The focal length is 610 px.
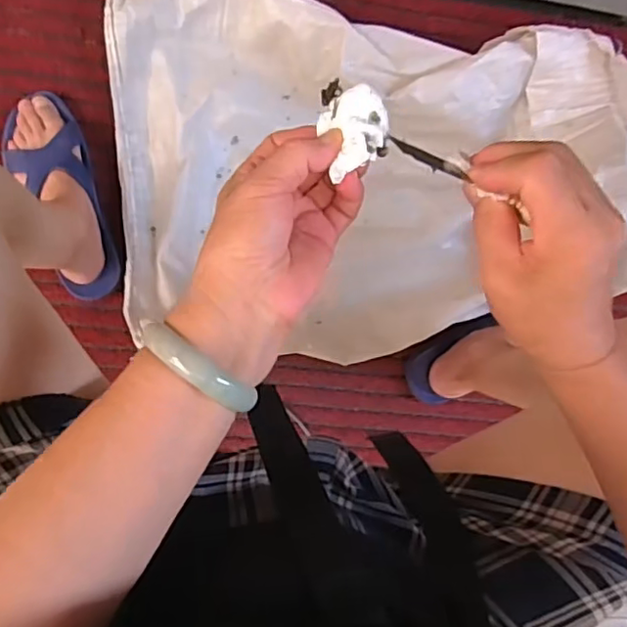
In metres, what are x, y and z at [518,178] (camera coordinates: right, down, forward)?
(0.100, -0.066, 0.312)

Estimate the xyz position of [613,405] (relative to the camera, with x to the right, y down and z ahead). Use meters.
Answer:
(0.159, 0.050, 0.335)

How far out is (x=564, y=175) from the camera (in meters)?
0.31

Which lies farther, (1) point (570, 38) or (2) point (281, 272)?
(1) point (570, 38)

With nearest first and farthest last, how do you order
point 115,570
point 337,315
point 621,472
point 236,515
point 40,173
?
point 115,570 < point 621,472 < point 236,515 < point 40,173 < point 337,315

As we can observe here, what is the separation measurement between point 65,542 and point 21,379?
14.8 centimetres

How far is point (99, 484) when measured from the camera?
27.9cm

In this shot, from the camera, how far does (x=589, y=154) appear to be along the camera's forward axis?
2.444 ft

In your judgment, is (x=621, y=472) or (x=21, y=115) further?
(x=21, y=115)

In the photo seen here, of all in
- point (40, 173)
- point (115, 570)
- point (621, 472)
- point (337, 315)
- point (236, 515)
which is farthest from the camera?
point (337, 315)

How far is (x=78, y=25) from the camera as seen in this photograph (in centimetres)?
78.5

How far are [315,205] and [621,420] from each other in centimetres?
20.7

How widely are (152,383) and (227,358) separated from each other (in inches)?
1.58

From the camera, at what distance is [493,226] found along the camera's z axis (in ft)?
1.15

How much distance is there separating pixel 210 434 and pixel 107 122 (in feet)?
1.99

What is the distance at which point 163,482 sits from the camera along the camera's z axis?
289mm

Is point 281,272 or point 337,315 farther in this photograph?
point 337,315

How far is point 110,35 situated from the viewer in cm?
74.5

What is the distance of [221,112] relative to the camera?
0.79m

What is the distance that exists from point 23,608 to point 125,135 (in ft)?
2.10

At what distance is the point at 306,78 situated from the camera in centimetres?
80.2

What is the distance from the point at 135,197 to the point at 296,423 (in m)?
0.38

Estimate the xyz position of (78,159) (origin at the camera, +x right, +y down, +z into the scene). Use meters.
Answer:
(-0.298, -0.191, 0.753)
